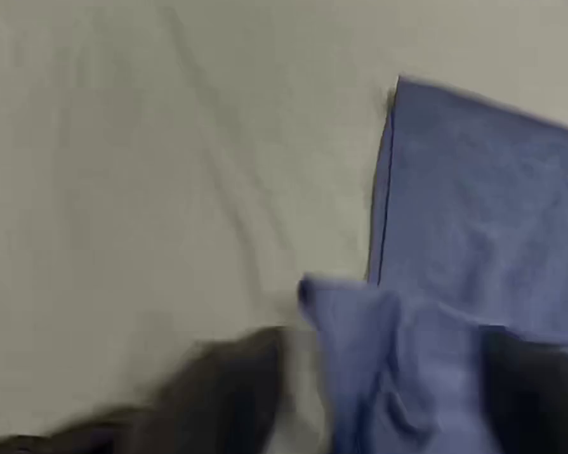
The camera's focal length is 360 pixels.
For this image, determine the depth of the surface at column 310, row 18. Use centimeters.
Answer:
The surface at column 310, row 18 sits about 29.9 centimeters away.
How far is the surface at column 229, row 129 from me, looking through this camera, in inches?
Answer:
It's 8.8 inches away.
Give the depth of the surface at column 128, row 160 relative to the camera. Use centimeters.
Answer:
Looks like 21.4 centimeters.
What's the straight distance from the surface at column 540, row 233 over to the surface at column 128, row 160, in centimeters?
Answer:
25.2 centimeters
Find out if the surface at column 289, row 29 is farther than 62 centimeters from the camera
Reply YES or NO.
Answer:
NO
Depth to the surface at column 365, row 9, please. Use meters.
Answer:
0.311 meters.
